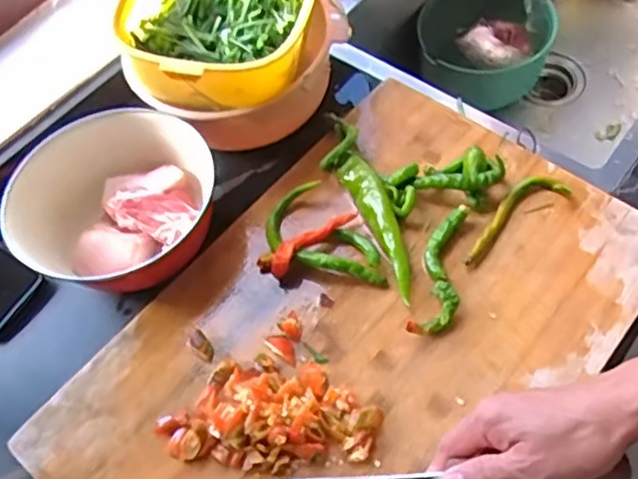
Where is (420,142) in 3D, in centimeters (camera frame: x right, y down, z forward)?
(10.2, -9.7, 63.4)

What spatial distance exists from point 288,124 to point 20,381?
341 mm

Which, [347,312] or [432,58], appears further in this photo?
[432,58]

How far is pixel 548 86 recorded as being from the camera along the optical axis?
0.972 meters

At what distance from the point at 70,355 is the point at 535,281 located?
16.57 inches

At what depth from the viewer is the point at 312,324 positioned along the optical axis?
547 millimetres

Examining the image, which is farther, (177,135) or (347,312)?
(177,135)

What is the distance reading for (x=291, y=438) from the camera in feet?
1.579

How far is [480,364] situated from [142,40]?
43.7 centimetres

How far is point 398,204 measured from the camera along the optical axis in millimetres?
591

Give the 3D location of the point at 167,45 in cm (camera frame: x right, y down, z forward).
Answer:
(-14.1, -18.2, 62.1)

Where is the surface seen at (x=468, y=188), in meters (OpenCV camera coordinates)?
(0.136, -0.046, 0.571)

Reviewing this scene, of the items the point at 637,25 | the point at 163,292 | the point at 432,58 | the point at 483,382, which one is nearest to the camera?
the point at 483,382

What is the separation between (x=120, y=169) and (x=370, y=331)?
303 mm

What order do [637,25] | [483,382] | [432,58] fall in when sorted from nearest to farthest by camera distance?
[483,382] → [432,58] → [637,25]

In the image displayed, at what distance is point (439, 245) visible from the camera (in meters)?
0.559

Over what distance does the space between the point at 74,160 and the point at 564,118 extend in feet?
2.136

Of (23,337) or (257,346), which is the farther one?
(23,337)

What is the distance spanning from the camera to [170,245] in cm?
57.2

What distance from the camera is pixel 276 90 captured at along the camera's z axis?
59.9 centimetres

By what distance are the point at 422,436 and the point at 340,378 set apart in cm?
8.1

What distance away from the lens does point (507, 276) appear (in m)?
0.545

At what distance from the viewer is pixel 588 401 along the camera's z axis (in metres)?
0.339
